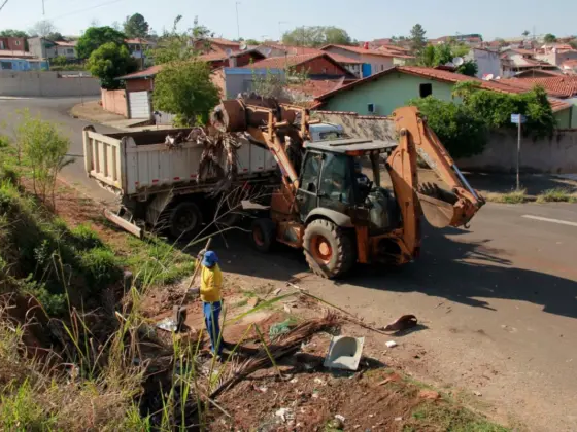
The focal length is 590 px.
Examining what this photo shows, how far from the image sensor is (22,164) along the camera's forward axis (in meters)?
17.1

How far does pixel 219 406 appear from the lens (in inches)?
227

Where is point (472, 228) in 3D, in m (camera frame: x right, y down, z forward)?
(4.21, 0.29, 13.55)

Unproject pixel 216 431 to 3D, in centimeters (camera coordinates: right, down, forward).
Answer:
(-68, 206, 565)

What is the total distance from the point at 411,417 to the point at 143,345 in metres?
3.26

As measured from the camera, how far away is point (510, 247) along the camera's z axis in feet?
39.2

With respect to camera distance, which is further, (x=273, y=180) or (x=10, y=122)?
(x=10, y=122)

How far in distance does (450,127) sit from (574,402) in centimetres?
1415

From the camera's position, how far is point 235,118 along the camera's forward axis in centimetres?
1156

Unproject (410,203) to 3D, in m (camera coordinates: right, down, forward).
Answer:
(1.91, -0.20, 9.28)

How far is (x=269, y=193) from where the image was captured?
40.3 ft

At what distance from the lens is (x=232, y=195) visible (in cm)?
1223

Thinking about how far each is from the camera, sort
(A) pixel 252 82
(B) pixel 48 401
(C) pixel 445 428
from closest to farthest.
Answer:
(B) pixel 48 401 → (C) pixel 445 428 → (A) pixel 252 82

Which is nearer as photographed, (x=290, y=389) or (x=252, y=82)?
(x=290, y=389)

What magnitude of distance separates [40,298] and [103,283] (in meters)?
1.65

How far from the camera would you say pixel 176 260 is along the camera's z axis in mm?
10618

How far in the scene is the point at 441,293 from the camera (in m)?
9.45

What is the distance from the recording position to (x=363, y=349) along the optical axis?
7.41 m

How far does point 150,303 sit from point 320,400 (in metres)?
3.60

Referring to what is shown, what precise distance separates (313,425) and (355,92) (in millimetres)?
22817

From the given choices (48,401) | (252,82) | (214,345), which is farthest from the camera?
(252,82)

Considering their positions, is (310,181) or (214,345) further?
(310,181)

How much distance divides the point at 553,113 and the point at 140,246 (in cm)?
1783
